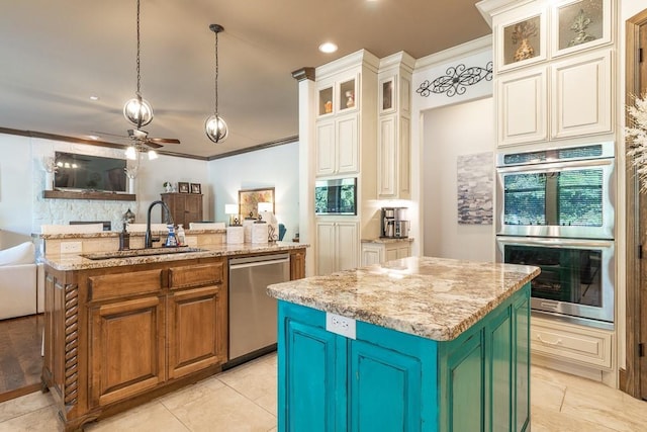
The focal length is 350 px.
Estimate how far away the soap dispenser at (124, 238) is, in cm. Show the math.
Edges: (124, 222), (124, 250)
Actual span ~ 21.7 cm
Apparent span = 250 - 222 = 28 px
Distance from the camera = focal length * actual span / apparent span = 350 * 21.7 / 28 = 271.2 cm
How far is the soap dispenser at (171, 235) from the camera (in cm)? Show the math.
Edges: (169, 224), (171, 247)
Actual span ~ 19.0 cm
Apparent span = sqrt((171 - 169)**2 + (247 - 224)**2) = 23 px
Distance from the camera = focal length * actual span / apparent span = 350 * 19.0 / 23 = 289.1 cm
